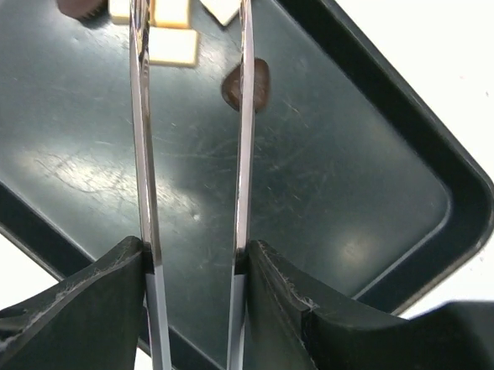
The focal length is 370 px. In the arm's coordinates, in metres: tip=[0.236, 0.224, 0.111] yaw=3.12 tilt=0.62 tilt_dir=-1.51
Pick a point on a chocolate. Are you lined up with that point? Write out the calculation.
Chocolate: at (262, 75)
Where the gripper would land if it went straight down: (205, 188)
Error right in the image ≈ 0.034 m
Error up in the image ≈ 0.073 m
Image right, in the arm's axes = (cos(yaw), sin(yaw)) = (cos(3.12), sin(3.12)) = (-1.000, 0.022)
Image up, in the arm's axes = (-sin(yaw), cos(yaw)) = (-0.022, -1.000)
Move = error right × image right + error up × image up = 0.034 × (-1.000, 0.022) + 0.073 × (-0.022, -1.000) = (-0.036, -0.072) m
Target = tip + move = (0.236, 0.224) + (-0.036, -0.072) = (0.200, 0.152) m
Distance to move = √((-0.036)² + (-0.072)²) = 0.080 m
Lined up (within 0.02 m)? 0.080 ≥ 0.02, so no
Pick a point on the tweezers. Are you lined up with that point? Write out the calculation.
Tweezers: at (155, 331)
Where the gripper would land if it went straight down: (205, 188)
Error right in the image ≈ -0.012 m
Error up in the image ≈ -0.023 m
Image right, in the arm's axes = (cos(yaw), sin(yaw)) = (cos(3.12), sin(3.12)) = (-1.000, 0.022)
Image up, in the arm's axes = (-sin(yaw), cos(yaw)) = (-0.022, -1.000)
Move = error right × image right + error up × image up = -0.012 × (-1.000, 0.022) + (-0.023) × (-0.022, -1.000) = (0.013, 0.023) m
Target = tip + move = (0.236, 0.224) + (0.013, 0.023) = (0.249, 0.247) m
Distance to move = √(0.013² + 0.023²) = 0.026 m
Lined up (within 0.02 m)? 0.026 ≥ 0.02, so no
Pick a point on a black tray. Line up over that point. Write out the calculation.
Black tray: at (4, 84)
Where the gripper would land if it went straight down: (205, 188)
Error right in the image ≈ -0.132 m
Error up in the image ≈ 0.069 m
Image right, in the arm's axes = (cos(yaw), sin(yaw)) = (cos(3.12), sin(3.12)) = (-1.000, 0.022)
Image up, in the arm's axes = (-sin(yaw), cos(yaw)) = (-0.022, -1.000)
Move = error right × image right + error up × image up = -0.132 × (-1.000, 0.022) + 0.069 × (-0.022, -1.000) = (0.130, -0.072) m
Target = tip + move = (0.236, 0.224) + (0.130, -0.072) = (0.366, 0.152) m
Distance to move = √(0.130² + (-0.072)²) = 0.149 m
Lined up to begin with (within 0.02 m)? 0.149 ≥ 0.02, so no
